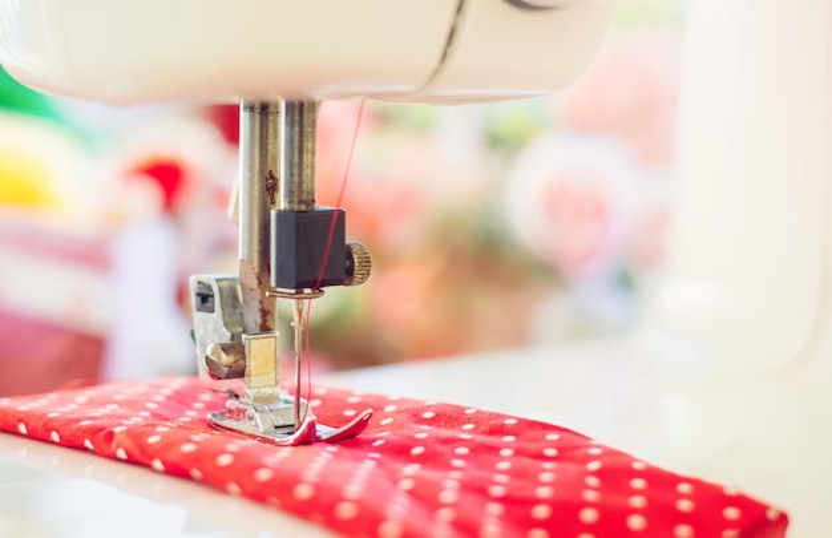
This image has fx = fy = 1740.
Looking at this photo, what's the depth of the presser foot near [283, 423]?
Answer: 30.2 centimetres
